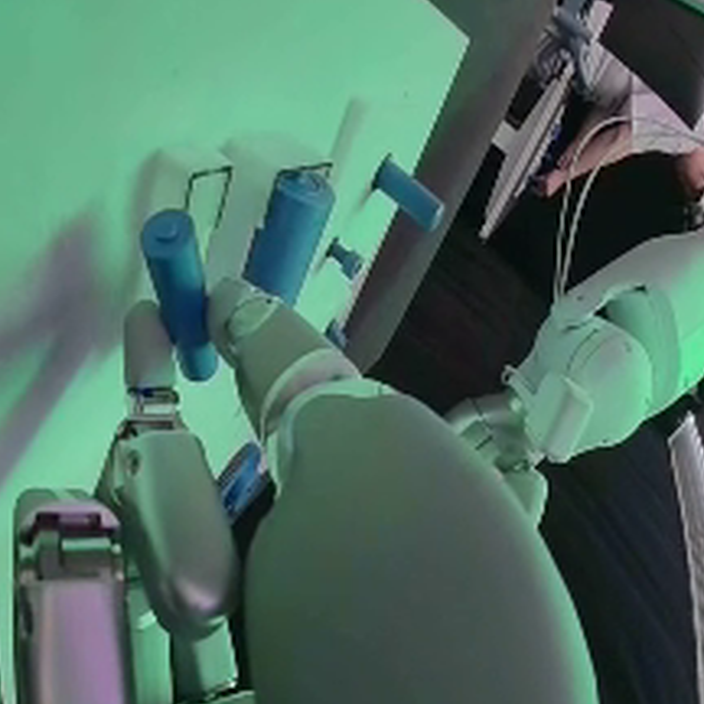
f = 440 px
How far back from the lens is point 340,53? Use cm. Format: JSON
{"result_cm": 17.3}
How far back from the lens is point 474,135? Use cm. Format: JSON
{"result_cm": 49.8}
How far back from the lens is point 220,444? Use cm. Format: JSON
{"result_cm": 29.3}
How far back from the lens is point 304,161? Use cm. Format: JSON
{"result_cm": 15.5}
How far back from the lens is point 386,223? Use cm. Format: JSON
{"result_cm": 35.1}
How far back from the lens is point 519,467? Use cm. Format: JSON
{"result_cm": 39.2}
